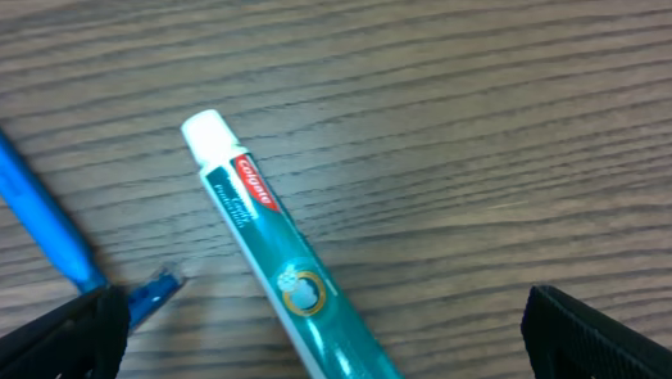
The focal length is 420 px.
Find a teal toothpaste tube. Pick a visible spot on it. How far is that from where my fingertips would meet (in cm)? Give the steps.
Where the fingertips would meet: pixel (318, 310), depth ~ 9.5 cm
Teal toothpaste tube: pixel (346, 364), depth ~ 14.2 cm
Ahead = object depth - fingertip depth = 14.2 - 9.5 = 4.7 cm
Right of the fingertips ~ 1.0 cm
Down from the fingertips ~ 3.6 cm
Straight-line distance = sqrt(ahead**2 + right**2 + down**2) = sqrt(4.7**2 + 1.0**2 + 3.6**2) = 6.0 cm
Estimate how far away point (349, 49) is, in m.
0.20
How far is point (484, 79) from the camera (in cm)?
19.9
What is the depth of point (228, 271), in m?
0.16
